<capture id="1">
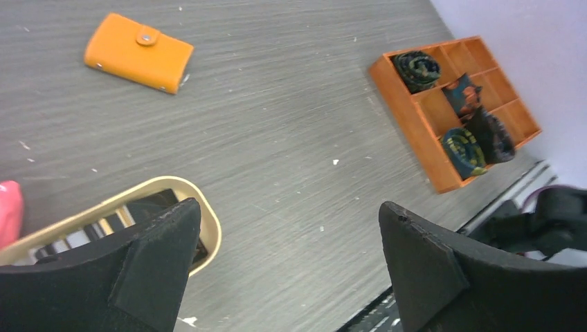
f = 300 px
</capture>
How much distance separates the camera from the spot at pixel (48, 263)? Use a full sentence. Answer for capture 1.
Along the camera's viewing axis, the spot at pixel (48, 263) is 68mm out.
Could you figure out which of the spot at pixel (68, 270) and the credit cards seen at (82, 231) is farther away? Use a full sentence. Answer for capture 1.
Of the pair the spot at pixel (68, 270) and the credit cards seen at (82, 231), the one farther out is the credit cards seen at (82, 231).
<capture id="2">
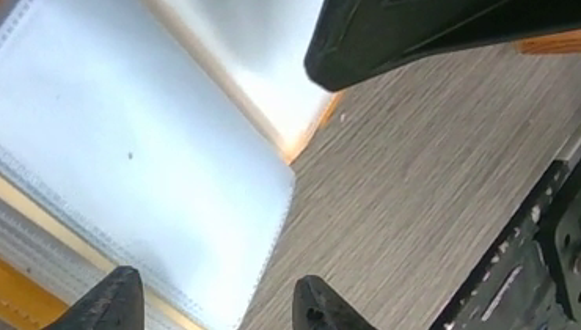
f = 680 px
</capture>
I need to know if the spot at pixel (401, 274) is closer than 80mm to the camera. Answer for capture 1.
No
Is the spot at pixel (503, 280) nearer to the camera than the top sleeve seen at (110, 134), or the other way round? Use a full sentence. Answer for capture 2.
Between the top sleeve seen at (110, 134) and the spot at pixel (503, 280), the one that comes first in depth is the top sleeve seen at (110, 134).
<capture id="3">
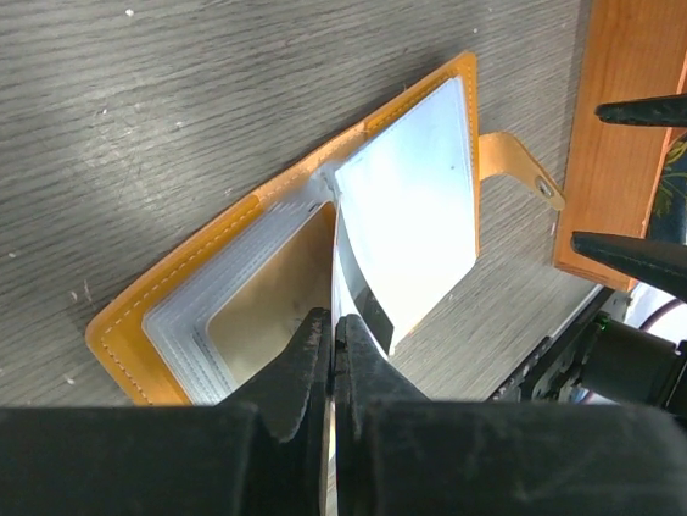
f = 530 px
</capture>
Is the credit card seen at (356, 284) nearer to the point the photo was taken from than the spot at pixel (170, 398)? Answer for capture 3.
No
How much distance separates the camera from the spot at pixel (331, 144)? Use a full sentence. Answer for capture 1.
The camera is separated from the spot at pixel (331, 144) by 458mm.
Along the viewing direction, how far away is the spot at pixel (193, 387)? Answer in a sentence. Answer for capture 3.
The distance from the camera to the spot at pixel (193, 387) comes out to 137mm.
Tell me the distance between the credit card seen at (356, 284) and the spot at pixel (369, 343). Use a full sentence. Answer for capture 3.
distance from the credit card seen at (356, 284) to the spot at pixel (369, 343) is roughly 64mm
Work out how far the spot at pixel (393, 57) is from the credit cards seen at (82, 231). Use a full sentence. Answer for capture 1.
The 3D distance between the spot at pixel (393, 57) and the credit cards seen at (82, 231) comes to 510mm.
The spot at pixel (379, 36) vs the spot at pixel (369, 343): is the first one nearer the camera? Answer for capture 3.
No
